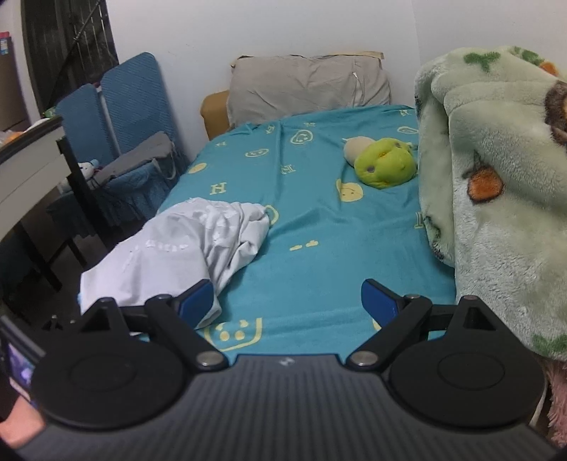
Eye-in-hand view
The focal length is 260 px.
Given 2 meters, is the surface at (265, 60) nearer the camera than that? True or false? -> true
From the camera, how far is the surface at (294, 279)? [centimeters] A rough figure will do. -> The depth is 37 centimeters.
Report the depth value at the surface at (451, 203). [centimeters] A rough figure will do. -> Around 30 centimeters.
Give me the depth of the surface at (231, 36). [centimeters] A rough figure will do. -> Its depth is about 106 centimeters.
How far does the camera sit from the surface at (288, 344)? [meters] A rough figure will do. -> The depth is 0.29 meters.
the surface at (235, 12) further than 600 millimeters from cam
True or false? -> true
